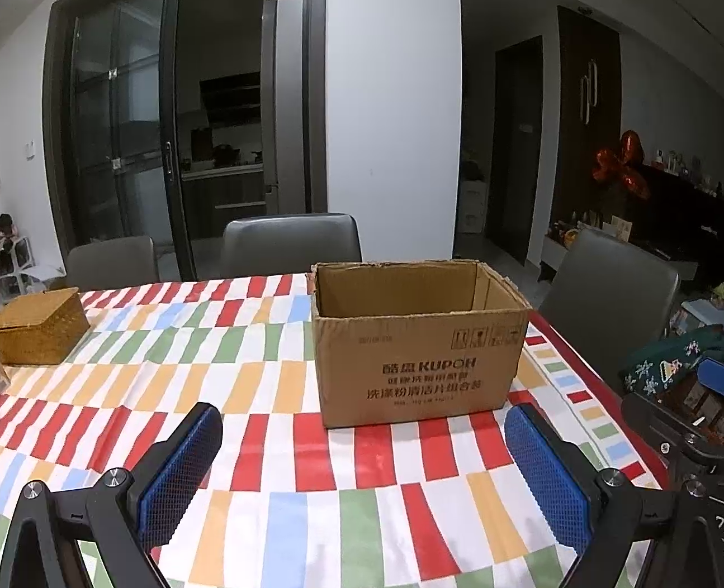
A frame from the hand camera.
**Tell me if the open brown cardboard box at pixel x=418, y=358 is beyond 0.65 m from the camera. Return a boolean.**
False

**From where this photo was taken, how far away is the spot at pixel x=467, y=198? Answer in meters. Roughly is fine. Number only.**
3.4

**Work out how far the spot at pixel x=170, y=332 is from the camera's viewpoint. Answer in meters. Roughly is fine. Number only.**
0.6

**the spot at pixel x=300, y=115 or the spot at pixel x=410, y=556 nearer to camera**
spot at pixel x=410, y=556

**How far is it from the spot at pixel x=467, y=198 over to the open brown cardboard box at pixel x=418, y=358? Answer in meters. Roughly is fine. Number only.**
3.5

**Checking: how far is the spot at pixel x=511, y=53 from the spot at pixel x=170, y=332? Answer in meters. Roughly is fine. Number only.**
3.6

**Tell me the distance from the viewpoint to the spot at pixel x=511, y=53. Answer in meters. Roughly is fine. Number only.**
2.5

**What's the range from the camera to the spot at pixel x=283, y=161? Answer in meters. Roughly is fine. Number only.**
1.6

